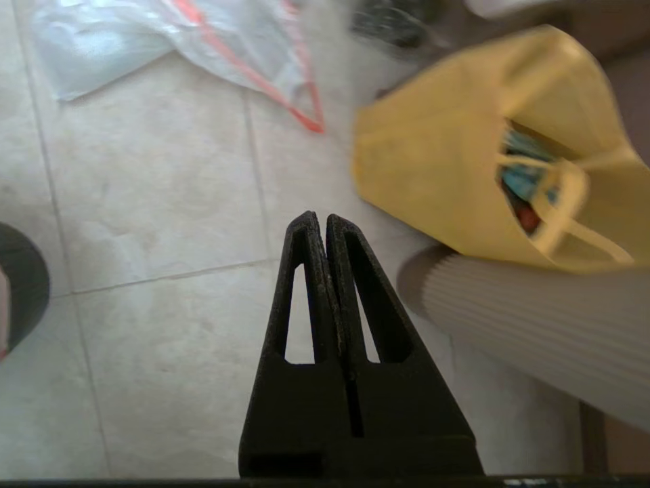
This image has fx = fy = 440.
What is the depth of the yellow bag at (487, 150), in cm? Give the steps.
Physical size ~ 35.7 cm
Edge pixels: (353, 151), (633, 149)
Size in the image = sqrt((633 - 353)**2 + (151 - 149)**2) = 280 px
Distance from the camera = focal length * physical size / size in the image = 440 * 35.7 / 280 = 56.1 cm
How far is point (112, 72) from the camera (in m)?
0.59
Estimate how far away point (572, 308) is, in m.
0.42
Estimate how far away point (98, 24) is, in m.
0.56
